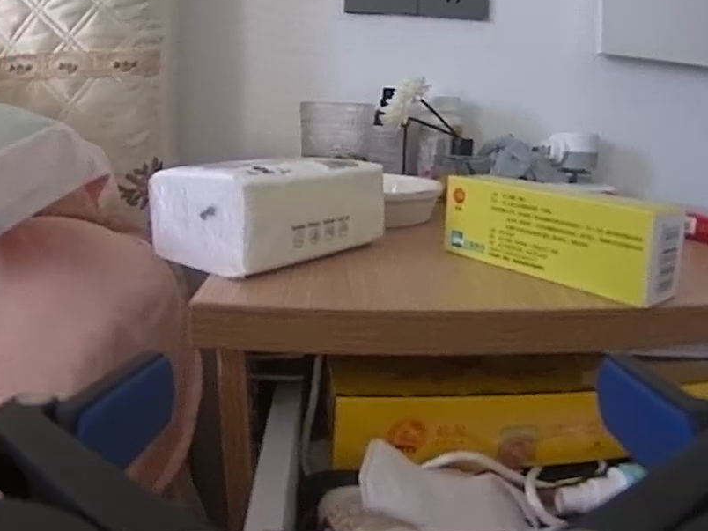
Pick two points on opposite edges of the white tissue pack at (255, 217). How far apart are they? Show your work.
Real size ≈ 15.8 cm
Endpoints: (151, 225), (384, 208)
Size in pixels = √((384 − 151)² + (225 − 208)²) = 234 px
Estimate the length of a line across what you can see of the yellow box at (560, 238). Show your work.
Real size ≈ 5.3 cm
Endpoints: (553, 281), (569, 192)
Size in pixels = √((569 − 553)² + (281 − 192)²) = 90 px
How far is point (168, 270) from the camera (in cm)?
57.4
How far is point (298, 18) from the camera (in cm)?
73.3
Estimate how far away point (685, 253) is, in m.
0.462
